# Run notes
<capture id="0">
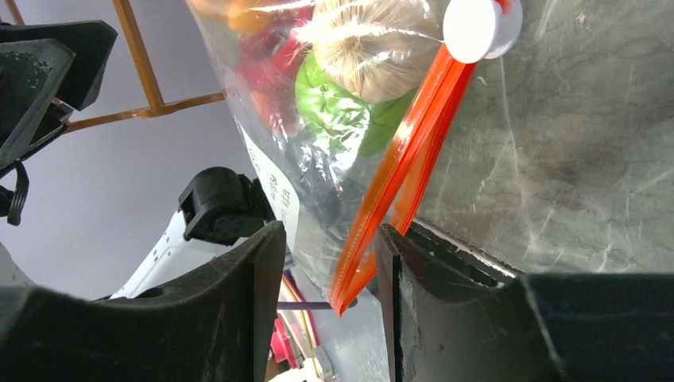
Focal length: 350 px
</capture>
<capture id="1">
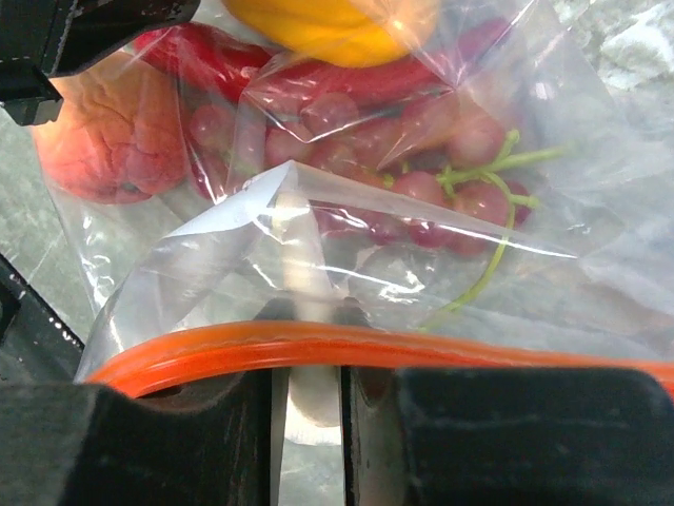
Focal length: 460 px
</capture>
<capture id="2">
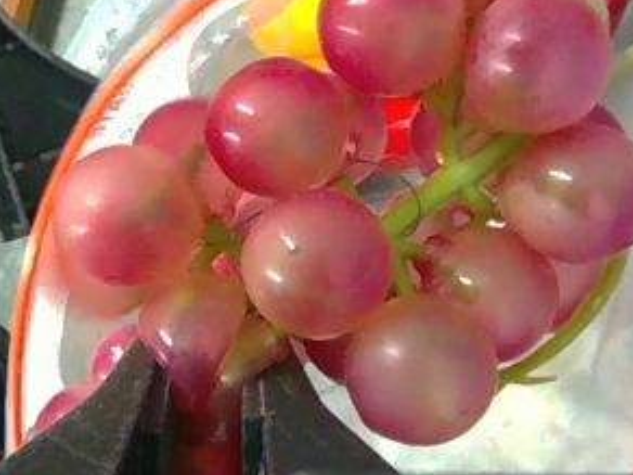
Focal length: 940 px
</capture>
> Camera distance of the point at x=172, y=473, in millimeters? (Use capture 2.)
117 millimetres.
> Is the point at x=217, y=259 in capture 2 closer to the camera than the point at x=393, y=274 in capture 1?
Yes.
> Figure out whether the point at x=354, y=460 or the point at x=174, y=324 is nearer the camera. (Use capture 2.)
The point at x=354, y=460.
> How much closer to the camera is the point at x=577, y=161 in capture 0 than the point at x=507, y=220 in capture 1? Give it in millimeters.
59 millimetres.
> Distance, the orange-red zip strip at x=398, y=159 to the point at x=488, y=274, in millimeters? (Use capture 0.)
107 millimetres.
